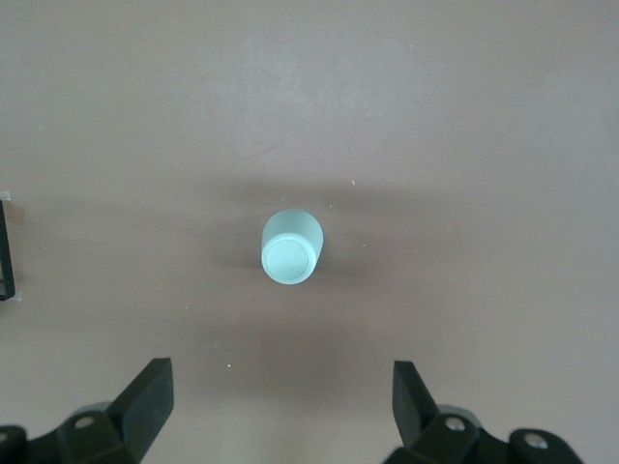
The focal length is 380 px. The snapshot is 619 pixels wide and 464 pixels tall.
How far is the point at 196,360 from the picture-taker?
1.678 ft

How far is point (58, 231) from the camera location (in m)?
0.465

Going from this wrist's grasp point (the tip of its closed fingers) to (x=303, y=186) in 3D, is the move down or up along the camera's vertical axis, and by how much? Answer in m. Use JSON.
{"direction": "up", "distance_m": 0.116}

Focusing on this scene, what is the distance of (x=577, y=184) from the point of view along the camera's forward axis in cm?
44.7

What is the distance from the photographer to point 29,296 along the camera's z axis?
487 mm

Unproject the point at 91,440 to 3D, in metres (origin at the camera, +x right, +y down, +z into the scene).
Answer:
(-0.060, 0.056, 0.101)

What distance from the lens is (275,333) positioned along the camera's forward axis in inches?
19.70

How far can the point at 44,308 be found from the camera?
1.614 ft

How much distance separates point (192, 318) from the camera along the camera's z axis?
495mm

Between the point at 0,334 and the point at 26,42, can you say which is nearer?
the point at 26,42

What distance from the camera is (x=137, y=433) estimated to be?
0.397 feet

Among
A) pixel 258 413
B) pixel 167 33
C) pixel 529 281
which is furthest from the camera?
pixel 258 413

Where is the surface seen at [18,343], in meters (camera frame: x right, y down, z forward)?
(-0.400, 0.150, 0.506)

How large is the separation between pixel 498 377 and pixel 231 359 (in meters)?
0.371

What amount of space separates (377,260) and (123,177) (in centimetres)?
32.7

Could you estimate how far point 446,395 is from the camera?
52.5 cm

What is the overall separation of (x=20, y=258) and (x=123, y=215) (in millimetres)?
151

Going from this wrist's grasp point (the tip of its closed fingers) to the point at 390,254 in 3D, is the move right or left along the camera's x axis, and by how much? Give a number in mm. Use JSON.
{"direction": "right", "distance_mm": 109}

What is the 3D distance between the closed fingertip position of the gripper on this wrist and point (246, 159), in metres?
0.321

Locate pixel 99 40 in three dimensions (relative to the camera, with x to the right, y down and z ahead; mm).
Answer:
(-234, -213, 408)

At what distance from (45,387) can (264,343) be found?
320 mm

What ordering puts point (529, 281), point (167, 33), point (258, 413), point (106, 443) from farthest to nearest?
1. point (258, 413)
2. point (529, 281)
3. point (167, 33)
4. point (106, 443)

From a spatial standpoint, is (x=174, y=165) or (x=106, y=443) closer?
(x=106, y=443)

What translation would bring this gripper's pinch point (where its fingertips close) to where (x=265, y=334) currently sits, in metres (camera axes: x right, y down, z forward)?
(-0.051, 0.076, 0.337)

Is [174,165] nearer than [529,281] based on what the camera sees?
Yes

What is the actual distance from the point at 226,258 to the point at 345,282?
0.506 ft

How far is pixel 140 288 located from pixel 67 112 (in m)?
0.227
